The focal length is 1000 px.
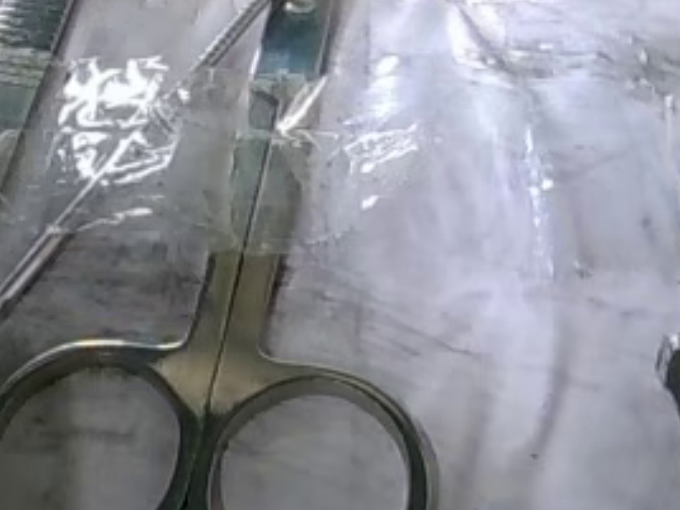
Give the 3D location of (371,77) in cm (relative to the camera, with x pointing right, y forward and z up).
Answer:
(0.4, 13.6, 2.4)

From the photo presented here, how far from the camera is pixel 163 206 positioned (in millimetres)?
118

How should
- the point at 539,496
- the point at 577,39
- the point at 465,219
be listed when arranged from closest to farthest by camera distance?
the point at 539,496, the point at 465,219, the point at 577,39

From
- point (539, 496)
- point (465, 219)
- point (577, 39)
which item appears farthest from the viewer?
point (577, 39)

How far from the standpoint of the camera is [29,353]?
104 millimetres

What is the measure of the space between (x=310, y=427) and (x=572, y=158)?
50 mm

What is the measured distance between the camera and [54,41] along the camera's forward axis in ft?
0.439

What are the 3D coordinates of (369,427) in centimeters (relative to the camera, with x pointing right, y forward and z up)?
(0.3, 10.6, -1.8)

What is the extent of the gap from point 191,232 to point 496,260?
0.116 ft

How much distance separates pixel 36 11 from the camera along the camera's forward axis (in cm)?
13.7

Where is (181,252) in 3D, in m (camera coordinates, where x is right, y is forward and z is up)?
(-0.019, 0.114, 0.000)

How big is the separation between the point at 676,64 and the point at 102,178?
0.261ft

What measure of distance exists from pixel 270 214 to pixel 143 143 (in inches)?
0.76

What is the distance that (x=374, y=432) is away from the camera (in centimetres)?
10.5

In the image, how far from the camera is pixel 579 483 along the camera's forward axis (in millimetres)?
100

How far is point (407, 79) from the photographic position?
0.449ft

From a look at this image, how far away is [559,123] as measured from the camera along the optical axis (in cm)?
13.3

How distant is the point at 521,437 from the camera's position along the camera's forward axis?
0.341ft

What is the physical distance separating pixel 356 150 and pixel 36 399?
51 mm

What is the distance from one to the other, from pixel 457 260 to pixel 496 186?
0.013 m

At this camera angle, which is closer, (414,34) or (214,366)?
(214,366)

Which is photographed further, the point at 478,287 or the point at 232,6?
the point at 232,6

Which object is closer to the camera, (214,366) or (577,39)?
(214,366)
